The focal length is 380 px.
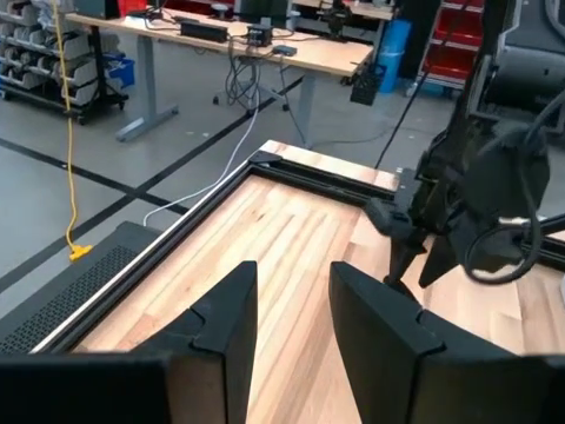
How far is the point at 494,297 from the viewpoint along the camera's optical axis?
617 mm

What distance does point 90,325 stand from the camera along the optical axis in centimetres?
46.7

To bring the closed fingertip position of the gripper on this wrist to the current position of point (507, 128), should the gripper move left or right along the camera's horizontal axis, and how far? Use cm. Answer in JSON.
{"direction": "right", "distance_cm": 18.4}

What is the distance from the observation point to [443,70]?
13.847 ft

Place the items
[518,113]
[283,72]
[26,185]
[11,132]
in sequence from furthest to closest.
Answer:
[283,72]
[11,132]
[26,185]
[518,113]

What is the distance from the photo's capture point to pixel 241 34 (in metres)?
2.186

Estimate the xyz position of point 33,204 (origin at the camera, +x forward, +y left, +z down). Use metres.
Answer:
(2.018, 1.377, -0.042)

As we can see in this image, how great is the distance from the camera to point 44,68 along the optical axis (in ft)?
9.016

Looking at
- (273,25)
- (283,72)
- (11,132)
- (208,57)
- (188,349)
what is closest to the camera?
(188,349)

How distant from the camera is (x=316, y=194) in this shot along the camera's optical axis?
2.623ft

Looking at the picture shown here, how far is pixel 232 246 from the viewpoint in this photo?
0.637 m

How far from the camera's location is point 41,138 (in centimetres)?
260.2

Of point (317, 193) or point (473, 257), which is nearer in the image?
point (473, 257)

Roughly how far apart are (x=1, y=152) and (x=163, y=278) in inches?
99.83

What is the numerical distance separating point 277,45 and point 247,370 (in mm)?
2317

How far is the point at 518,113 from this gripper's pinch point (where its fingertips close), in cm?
34.9

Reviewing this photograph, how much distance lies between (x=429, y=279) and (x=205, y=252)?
0.335 m

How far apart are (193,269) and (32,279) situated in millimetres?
1406

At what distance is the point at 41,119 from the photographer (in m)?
2.832

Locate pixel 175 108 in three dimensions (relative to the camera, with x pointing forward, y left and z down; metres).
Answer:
(3.232, 0.919, -0.885)

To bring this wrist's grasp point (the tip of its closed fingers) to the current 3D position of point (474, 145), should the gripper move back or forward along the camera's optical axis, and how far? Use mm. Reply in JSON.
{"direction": "forward", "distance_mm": 247}

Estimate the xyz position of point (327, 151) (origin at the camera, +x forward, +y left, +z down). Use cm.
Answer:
(293.0, -33.9, -46.0)

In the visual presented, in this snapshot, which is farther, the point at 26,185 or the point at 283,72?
the point at 283,72

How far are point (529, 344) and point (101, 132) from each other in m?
2.920

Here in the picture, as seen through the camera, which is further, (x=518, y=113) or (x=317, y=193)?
(x=317, y=193)

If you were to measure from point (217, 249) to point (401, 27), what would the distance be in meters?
4.110

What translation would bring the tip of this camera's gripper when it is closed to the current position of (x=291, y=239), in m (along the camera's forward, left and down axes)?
(0.562, -0.011, 0.029)
